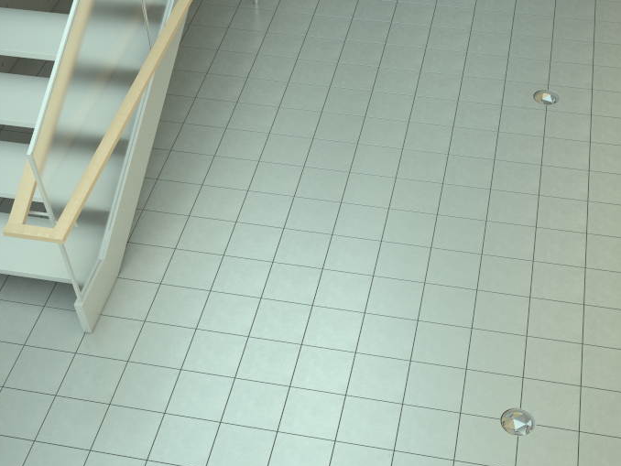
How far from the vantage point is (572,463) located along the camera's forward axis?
399cm

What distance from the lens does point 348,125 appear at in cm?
627

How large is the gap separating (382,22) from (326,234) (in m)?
2.58

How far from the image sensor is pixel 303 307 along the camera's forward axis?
4883mm

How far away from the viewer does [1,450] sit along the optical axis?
13.4 ft

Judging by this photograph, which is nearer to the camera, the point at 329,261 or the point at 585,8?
the point at 329,261

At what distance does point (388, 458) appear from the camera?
4.03 meters

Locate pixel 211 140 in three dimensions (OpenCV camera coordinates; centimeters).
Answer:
(-72, -62, 615)

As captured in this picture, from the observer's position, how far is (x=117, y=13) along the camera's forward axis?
499 cm

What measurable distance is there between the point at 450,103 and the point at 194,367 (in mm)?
3053

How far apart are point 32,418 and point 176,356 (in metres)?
0.89

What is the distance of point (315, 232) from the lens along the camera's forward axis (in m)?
5.40

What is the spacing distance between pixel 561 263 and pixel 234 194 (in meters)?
2.20

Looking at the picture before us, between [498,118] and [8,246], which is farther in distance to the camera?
[498,118]

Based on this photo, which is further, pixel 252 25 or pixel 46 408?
pixel 252 25

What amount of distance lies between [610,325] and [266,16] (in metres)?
4.06

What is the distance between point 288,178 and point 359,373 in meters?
1.80

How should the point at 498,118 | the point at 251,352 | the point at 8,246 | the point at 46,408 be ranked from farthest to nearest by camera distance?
the point at 498,118 → the point at 8,246 → the point at 251,352 → the point at 46,408

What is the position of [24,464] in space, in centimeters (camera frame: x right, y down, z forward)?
(-154, 118, 401)

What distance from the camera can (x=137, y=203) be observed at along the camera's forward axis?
222 inches

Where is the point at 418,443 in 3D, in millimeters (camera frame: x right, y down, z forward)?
(585, 1082, 4101)

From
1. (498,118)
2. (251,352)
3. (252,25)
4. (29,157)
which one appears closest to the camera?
(29,157)

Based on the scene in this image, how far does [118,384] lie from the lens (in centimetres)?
443
